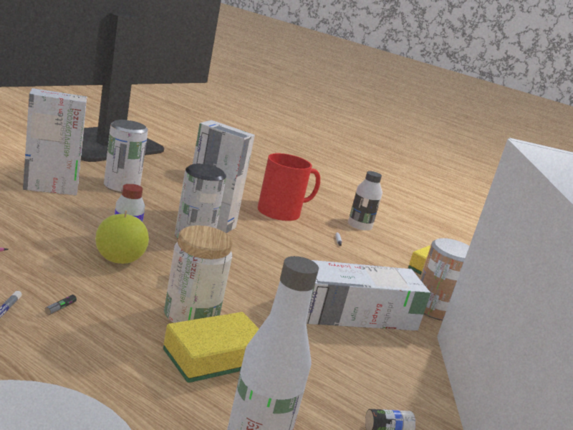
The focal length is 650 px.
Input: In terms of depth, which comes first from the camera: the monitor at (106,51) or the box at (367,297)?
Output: box
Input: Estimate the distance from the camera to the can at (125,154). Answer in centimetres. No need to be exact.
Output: 115
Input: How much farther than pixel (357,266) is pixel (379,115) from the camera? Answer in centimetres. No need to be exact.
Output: 137
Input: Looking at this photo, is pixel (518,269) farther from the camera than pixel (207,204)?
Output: no
